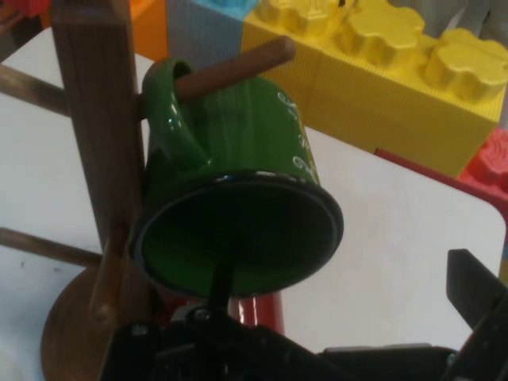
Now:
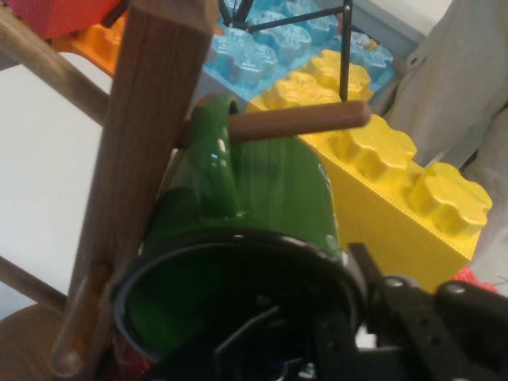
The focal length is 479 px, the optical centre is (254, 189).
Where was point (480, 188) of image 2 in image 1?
[497, 45]
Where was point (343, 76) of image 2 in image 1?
out of view
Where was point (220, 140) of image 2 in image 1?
[171, 104]
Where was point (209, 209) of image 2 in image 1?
[179, 166]
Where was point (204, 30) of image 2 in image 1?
[118, 24]
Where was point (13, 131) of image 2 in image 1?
[27, 118]
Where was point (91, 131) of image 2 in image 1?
hidden
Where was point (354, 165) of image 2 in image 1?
[363, 57]
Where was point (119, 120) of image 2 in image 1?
[81, 113]
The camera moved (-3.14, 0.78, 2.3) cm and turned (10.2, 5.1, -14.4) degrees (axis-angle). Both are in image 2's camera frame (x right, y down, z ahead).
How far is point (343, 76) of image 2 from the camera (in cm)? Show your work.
Match in image 1: out of view, so can't triangulate
Depth ≈ 91.2 cm
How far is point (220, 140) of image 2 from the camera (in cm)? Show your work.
Match in image 1: (171, 104)
Lens distortion: small
Corrected for the turn = (171, 104) rotated by (-10.2, -5.1, 14.4) degrees = (142, 165)
Parallax in x = 142 - 220 = -78 px
Pixels from centre = 142 - 254 = -112 px
Depth = (focal length · move right - pixels from centre · move ahead) / parallax = (479 · (-3.14) - (-112) · 2.3) / (-78) = (-1504.06 - (-257.6)) / (-78) = -1246.46 / (-78) = 16.0 cm
